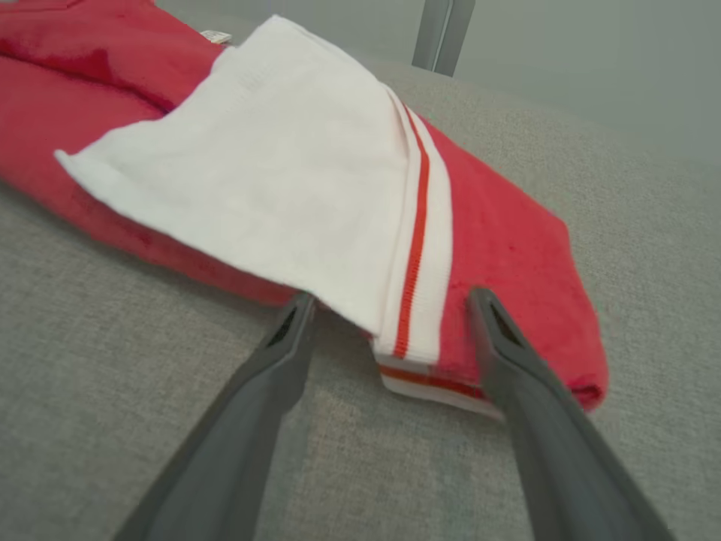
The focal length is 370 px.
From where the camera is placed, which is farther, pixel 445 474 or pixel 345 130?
pixel 345 130

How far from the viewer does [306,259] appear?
11.6 centimetres

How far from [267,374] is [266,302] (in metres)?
0.049

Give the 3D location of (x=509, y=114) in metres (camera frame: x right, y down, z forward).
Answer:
(0.124, -0.129, 0.297)

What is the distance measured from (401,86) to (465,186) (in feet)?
0.660

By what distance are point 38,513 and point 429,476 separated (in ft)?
0.362

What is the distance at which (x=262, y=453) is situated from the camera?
7.2cm

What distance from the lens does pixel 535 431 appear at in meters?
0.066

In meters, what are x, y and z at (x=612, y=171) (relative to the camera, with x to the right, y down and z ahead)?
(0.185, -0.073, 0.259)

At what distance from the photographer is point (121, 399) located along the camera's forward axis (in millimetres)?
118

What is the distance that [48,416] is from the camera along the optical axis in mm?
112

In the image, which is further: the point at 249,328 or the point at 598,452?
the point at 249,328

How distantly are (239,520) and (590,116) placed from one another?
0.736 m

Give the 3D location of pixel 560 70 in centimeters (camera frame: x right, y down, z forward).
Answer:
(31.9, -31.9, 56.3)

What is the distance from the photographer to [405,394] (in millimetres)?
129

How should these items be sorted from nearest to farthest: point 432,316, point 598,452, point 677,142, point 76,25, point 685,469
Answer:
1. point 598,452
2. point 432,316
3. point 685,469
4. point 76,25
5. point 677,142

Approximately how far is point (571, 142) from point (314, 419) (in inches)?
11.18

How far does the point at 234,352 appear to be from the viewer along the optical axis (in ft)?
0.428

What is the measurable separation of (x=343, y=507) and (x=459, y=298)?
70 mm

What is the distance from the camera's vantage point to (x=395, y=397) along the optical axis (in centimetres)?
12.8

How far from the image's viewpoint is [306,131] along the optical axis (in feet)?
0.468

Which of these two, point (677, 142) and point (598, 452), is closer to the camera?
point (598, 452)

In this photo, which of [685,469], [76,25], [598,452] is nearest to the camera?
[598,452]
